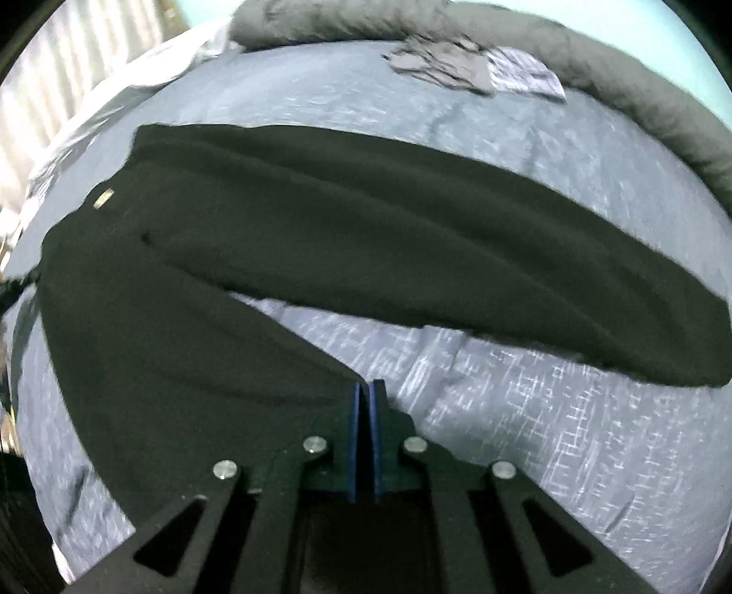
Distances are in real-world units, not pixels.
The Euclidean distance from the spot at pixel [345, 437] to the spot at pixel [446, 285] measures 10.1 cm.
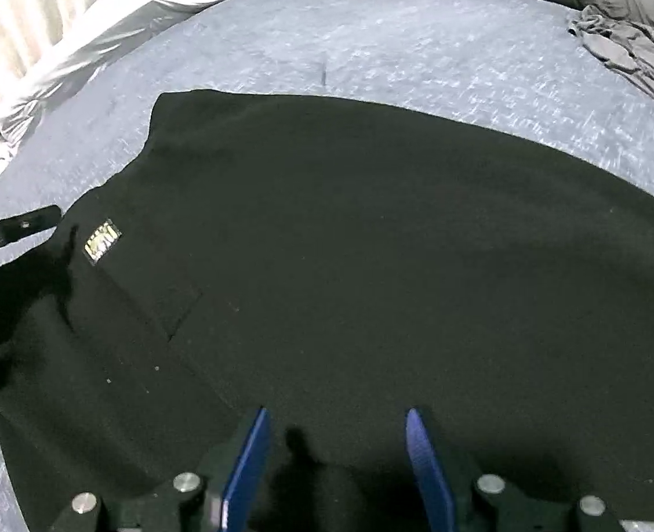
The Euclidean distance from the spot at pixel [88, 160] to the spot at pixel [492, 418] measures 46.2 cm.
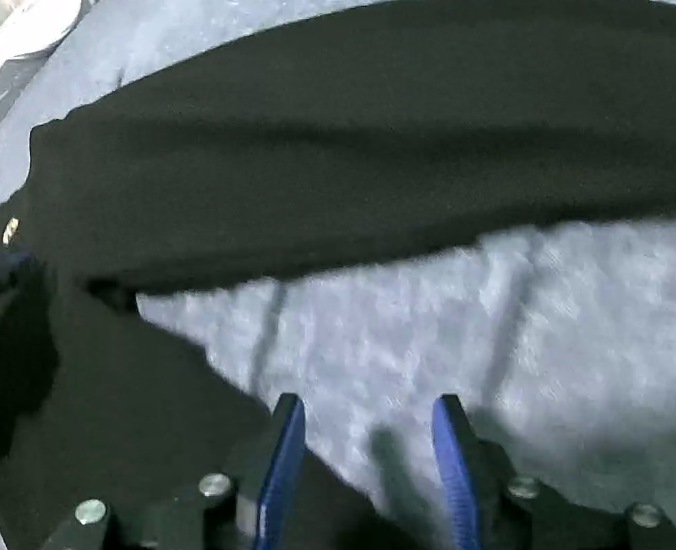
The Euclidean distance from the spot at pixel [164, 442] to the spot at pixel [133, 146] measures 21.4 cm.
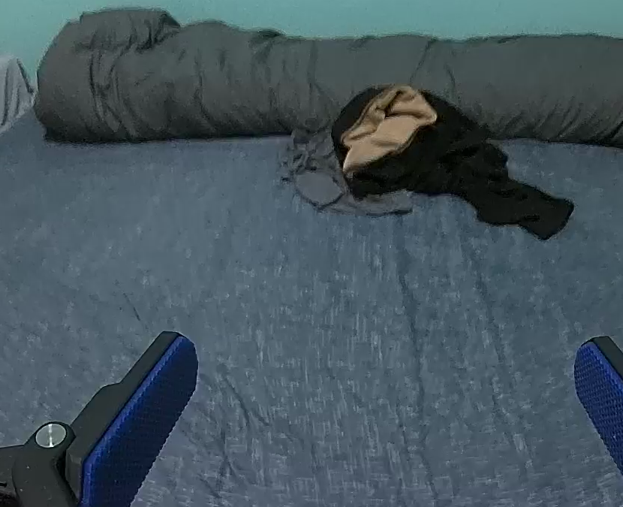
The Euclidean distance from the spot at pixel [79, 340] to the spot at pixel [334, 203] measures 45.3 cm.
